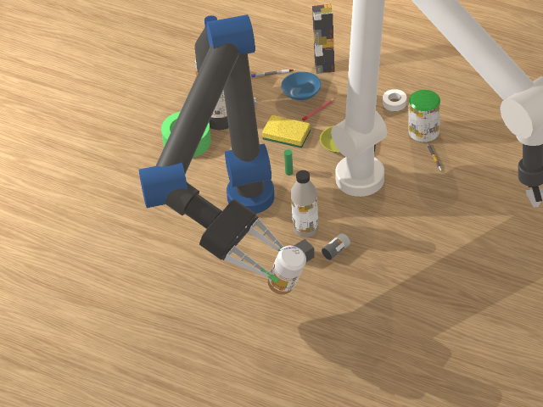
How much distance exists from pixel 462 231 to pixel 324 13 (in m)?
0.661

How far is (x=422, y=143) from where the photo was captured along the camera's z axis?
4098 millimetres

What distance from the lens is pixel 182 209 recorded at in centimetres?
360.5

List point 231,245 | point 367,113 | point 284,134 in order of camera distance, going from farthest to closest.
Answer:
point 284,134 → point 367,113 → point 231,245

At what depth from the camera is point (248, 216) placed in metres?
3.611

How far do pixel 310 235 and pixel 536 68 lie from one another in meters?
0.786

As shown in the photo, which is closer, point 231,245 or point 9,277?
point 231,245

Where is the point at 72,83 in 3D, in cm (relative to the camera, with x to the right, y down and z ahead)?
(-50.0, -30.2, 431.3)

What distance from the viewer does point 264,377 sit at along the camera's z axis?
11.913ft

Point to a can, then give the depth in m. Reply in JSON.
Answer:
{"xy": [424, 115], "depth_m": 4.033}

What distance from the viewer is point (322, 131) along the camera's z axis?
411.6cm

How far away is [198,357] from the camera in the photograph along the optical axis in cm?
367.9

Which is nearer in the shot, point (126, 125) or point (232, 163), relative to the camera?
point (232, 163)

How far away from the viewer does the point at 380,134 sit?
3.896m

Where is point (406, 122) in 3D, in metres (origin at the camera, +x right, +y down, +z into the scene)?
(0.327, -0.196, 4.152)

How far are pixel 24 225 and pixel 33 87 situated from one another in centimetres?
47.8

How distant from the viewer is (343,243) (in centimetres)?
385.0

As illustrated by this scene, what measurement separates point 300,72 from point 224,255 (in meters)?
0.828
